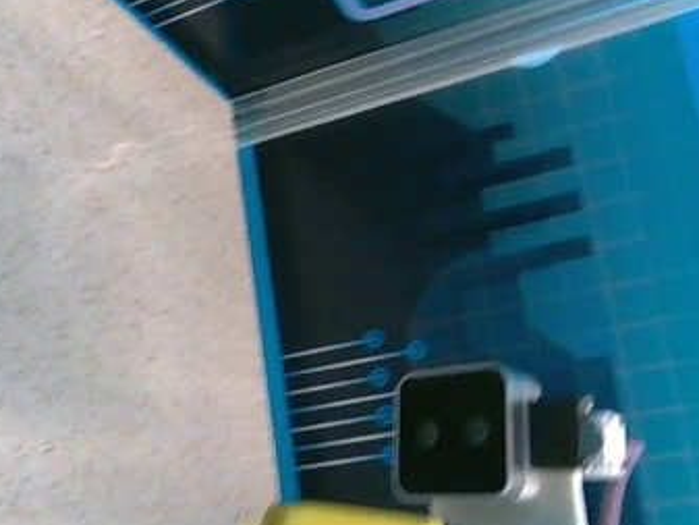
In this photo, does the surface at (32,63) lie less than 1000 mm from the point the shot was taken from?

yes

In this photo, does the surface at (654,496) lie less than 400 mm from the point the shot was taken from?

no

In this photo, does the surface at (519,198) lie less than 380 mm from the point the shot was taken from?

no

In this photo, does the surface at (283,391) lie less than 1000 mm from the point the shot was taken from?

yes

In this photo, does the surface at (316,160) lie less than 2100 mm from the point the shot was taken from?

yes

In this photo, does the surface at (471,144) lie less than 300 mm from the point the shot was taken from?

no

